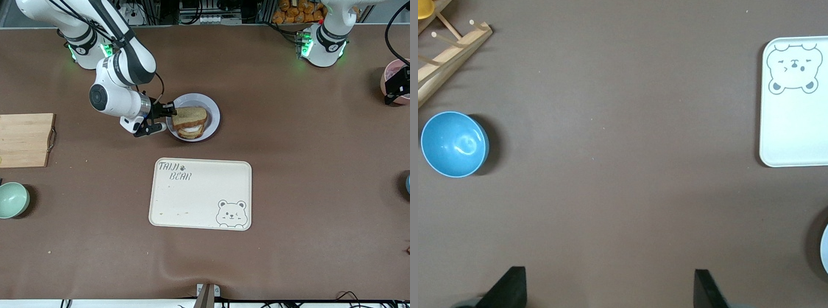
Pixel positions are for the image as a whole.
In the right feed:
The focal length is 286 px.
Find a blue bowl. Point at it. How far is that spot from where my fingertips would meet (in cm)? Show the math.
Where the fingertips would meet: pixel (610, 285), depth ≈ 16.4 cm
Blue bowl: pixel (455, 144), depth ≈ 61.5 cm
Forward = object depth - fingertip depth = 61.5 - 16.4 = 45.1 cm
Right of the fingertips ≈ -36.6 cm
Down from the fingertips ≈ -13.4 cm
Straight-line distance = sqrt(forward^2 + right^2 + down^2) = sqrt(45.1^2 + (-36.6)^2 + (-13.4)^2) = 59.6 cm
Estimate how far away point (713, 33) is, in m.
0.59
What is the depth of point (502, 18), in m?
0.59
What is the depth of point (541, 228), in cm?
65.9
